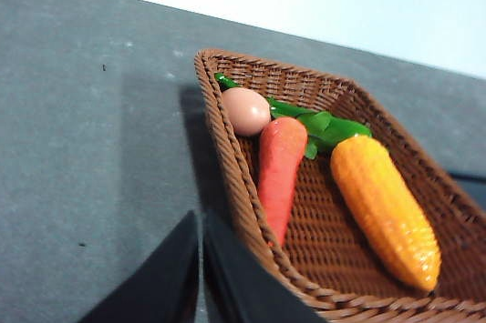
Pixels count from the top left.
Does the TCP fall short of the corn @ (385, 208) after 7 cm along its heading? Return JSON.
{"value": true}
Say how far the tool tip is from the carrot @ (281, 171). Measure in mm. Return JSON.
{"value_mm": 205}
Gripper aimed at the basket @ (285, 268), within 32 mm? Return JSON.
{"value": false}
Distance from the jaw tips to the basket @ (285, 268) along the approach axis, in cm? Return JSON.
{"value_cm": 6.3}
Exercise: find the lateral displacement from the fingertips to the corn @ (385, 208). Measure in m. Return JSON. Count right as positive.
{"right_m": 0.134}
